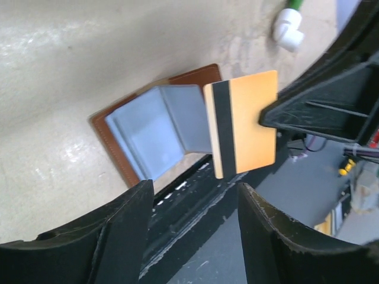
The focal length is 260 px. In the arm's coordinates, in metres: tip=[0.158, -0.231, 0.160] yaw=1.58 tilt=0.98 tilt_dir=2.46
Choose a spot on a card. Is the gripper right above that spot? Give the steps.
Card: pixel (243, 121)
Spot straight below the gripper: (95, 151)
Gap right in the picture ≈ 0.058 m
Gap up in the picture ≈ 0.035 m
Picture right, in the arm's axes = (cos(yaw), sin(yaw)) = (cos(1.58), sin(1.58)) = (-0.009, 1.000)
Picture up, in the arm's axes = (-sin(yaw), cos(yaw)) = (-1.000, -0.009)
Move = gap right * picture right + gap up * picture up = 0.058 * (-0.009, 1.000) + 0.035 * (-1.000, -0.009) = (-0.036, 0.058) m
Target = tip + move = (0.158, -0.231) + (-0.036, 0.058) = (0.122, -0.173) m
Distance to move = sqrt((-0.036)^2 + 0.058^2) = 0.068 m
Lined up (within 0.02 m)? 0.068 >= 0.02, so no
